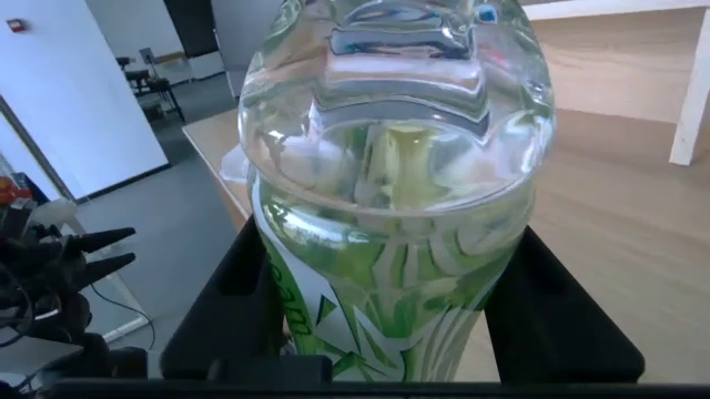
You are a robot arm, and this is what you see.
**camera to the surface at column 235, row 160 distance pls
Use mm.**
645

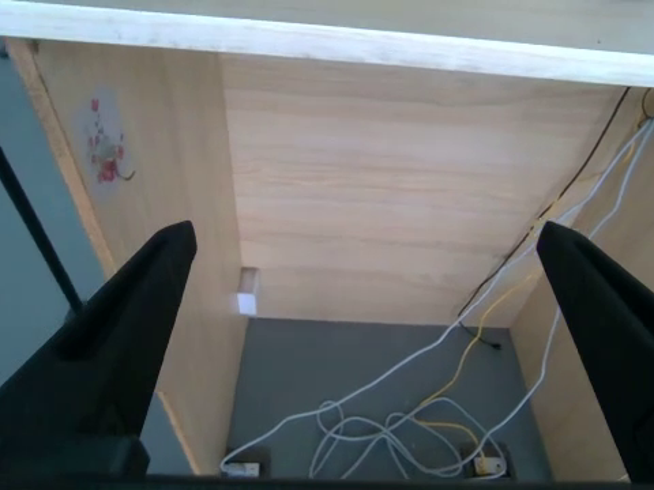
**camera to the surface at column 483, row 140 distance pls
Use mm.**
817

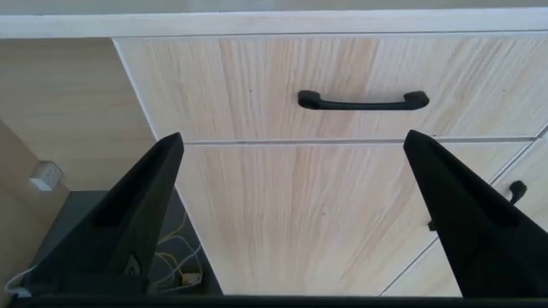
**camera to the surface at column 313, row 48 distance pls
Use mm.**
259

